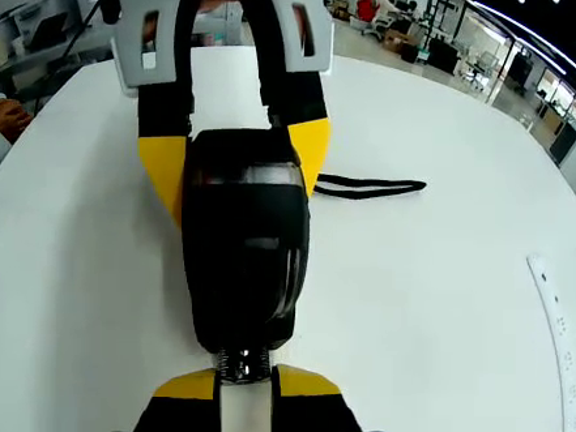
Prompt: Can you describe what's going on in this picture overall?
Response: A gripper with black and yellow parts is holding a dark, glossy object above a white table. A black loop of cord or strap and a white strip with dark marks are also on the table. Behind it is a cluttered indoor workspace with boxes and furniture.

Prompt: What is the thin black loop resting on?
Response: On the white table

Prompt: Which object lies further away from the lens, the surface at (457, 380) or the surface at (299, 174)?
Response: the surface at (457, 380)

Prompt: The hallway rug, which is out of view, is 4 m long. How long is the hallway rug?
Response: The hallway rug is 4 m long.

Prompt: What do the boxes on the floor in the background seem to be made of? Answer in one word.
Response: Cardboard

